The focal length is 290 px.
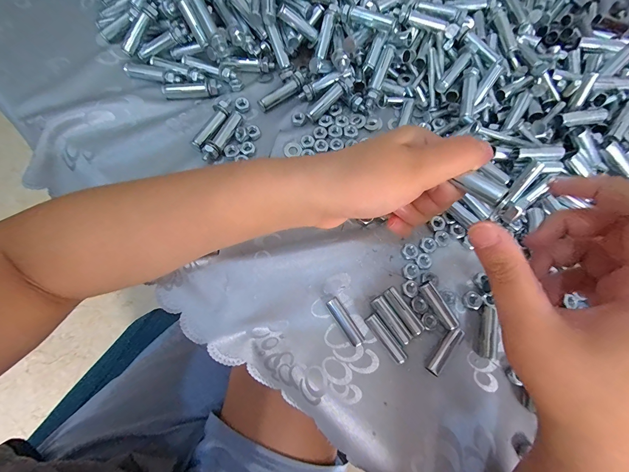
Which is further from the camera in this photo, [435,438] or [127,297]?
[127,297]

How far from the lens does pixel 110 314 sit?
91.4 centimetres

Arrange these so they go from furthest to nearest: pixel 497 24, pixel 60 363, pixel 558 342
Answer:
pixel 60 363 > pixel 497 24 > pixel 558 342

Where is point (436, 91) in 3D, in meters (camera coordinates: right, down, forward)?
(0.118, -0.140, 0.277)

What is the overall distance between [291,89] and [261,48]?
0.054m

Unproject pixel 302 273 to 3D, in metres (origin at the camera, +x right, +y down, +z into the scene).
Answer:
(-0.010, 0.030, 0.233)

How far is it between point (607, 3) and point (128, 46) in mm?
529

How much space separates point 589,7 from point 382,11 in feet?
0.866

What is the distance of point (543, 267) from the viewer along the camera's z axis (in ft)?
0.553

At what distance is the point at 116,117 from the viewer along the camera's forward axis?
0.877 feet

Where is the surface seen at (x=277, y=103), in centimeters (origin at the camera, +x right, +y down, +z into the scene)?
(-3.6, -12.9, 27.9)

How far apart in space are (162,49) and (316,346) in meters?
0.313

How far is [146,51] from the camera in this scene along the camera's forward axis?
280mm

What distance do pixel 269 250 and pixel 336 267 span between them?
5.8 centimetres

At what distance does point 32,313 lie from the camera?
19.0 cm

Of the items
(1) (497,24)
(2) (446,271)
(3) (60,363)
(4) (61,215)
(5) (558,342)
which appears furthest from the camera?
(3) (60,363)

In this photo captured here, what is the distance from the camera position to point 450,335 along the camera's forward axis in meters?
0.218

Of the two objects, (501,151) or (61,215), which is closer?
(61,215)

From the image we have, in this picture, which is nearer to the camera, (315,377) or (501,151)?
(315,377)

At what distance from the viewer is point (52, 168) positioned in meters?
0.257

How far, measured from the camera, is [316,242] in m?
0.242

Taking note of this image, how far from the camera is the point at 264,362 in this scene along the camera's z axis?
0.223m

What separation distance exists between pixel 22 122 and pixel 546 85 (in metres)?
0.477
